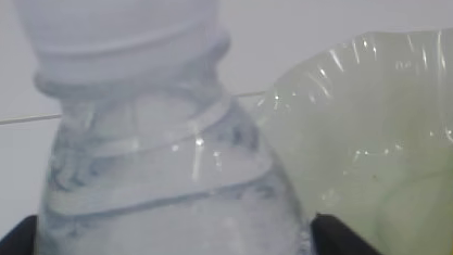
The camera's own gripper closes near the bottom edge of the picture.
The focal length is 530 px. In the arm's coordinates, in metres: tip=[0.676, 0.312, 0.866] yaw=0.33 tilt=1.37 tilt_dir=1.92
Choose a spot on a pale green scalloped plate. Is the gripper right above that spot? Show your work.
Pale green scalloped plate: pixel (386, 153)
Spot straight below the gripper: below the picture
Error right in the picture ≈ 0.106 m
Error up in the picture ≈ 0.151 m
Picture right, in the arm's axes = (cos(yaw), sin(yaw)) = (cos(0.33), sin(0.33)) = (0.946, 0.324)
Picture up, in the arm's axes = (-sin(yaw), cos(yaw)) = (-0.324, 0.946)
Move = error right · picture right + error up · picture up = 0.106 · (0.946, 0.324) + 0.151 · (-0.324, 0.946) = (0.051, 0.177) m
Goal = tip + move = (0.676, 0.312) + (0.051, 0.177) = (0.727, 0.489) m
Length of the move = √(0.051² + 0.177²) = 0.184 m
Lined up (within 0.02 m)? 0.184 ≥ 0.02, so no
